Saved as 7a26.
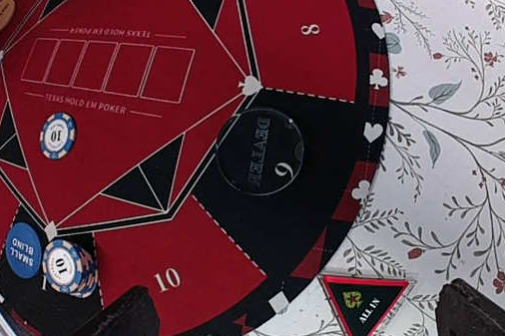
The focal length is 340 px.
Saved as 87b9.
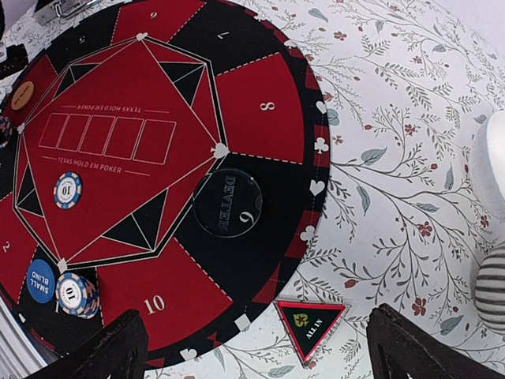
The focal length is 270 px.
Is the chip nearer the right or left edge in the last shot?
Left

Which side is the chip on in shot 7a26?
Left

